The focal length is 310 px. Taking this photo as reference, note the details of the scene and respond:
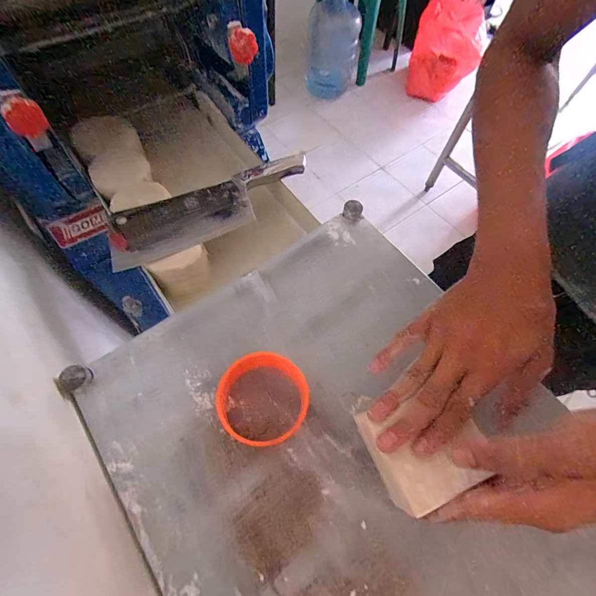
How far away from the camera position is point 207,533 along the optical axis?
0.861 feet

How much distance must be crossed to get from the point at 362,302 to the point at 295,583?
266 millimetres

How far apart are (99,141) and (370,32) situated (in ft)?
5.94

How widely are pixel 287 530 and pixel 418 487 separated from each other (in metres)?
0.12

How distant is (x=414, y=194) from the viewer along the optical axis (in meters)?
1.48

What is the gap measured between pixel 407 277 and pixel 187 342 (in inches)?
10.34

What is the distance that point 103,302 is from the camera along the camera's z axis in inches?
23.37

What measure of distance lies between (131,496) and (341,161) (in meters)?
1.60

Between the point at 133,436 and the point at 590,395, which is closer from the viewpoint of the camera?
the point at 133,436

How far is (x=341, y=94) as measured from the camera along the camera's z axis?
1.79m

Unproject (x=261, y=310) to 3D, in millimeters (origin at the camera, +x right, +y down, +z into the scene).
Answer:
(-43, 15, 362)

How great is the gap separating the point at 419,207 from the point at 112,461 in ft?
4.83

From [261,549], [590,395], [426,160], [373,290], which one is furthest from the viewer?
[426,160]

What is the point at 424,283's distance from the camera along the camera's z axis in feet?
1.21

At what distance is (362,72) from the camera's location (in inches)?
70.34

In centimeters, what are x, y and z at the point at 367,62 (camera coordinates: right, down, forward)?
(39.2, -132.5, 176.8)

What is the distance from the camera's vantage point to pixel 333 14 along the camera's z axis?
153.2cm

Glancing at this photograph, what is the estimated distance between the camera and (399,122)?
1.71 metres

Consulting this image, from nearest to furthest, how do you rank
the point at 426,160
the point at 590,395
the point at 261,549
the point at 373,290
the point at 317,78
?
the point at 261,549 → the point at 373,290 → the point at 590,395 → the point at 426,160 → the point at 317,78

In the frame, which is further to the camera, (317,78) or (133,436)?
(317,78)

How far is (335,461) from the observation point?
295mm

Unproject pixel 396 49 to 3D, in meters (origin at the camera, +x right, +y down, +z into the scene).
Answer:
(0.592, -1.493, 1.883)
